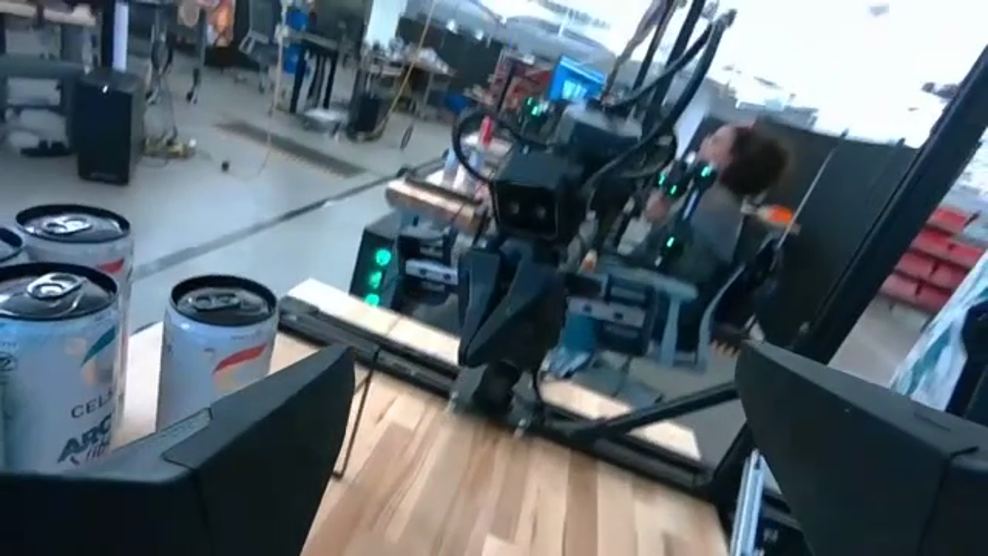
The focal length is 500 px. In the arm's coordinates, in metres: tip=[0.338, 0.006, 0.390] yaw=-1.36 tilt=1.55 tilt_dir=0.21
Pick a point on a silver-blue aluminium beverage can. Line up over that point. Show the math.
Silver-blue aluminium beverage can: at (59, 300)
Going straight down, the gripper lands: below the image
Offset right in the image ≈ -0.196 m
Offset up in the image ≈ 0.118 m
Image right, in the arm's axes = (cos(yaw), sin(yaw)) = (cos(-1.36), sin(-1.36)) = (0.209, -0.978)
Image up, in the arm's axes = (-sin(yaw), cos(yaw)) = (0.978, 0.209)
Move = offset right * image right + offset up * image up = -0.196 * (0.209, -0.978) + 0.118 * (0.978, 0.209) = (0.074, 0.216) m
Goal = tip + move = (0.338, 0.006) + (0.074, 0.216) = (0.412, 0.222) m
Length of the move = sqrt(0.074^2 + 0.216^2) = 0.228 m
Lined up before moving (within 0.02 m)? 0.228 >= 0.02, so no
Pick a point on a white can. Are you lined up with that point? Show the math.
White can: at (77, 233)
Going straight down, the gripper lands: below the image
Offset right in the image ≈ -0.237 m
Offset up in the image ≈ 0.183 m
Image right, in the arm's axes = (cos(yaw), sin(yaw)) = (cos(-1.36), sin(-1.36)) = (0.209, -0.978)
Image up, in the arm's axes = (-sin(yaw), cos(yaw)) = (0.978, 0.209)
Move = offset right * image right + offset up * image up = -0.237 * (0.209, -0.978) + 0.183 * (0.978, 0.209) = (0.129, 0.270) m
Goal = tip + move = (0.338, 0.006) + (0.129, 0.270) = (0.467, 0.276) m
Length of the move = sqrt(0.129^2 + 0.270^2) = 0.299 m
Lined up (within 0.02 m)? 0.299 >= 0.02, so no
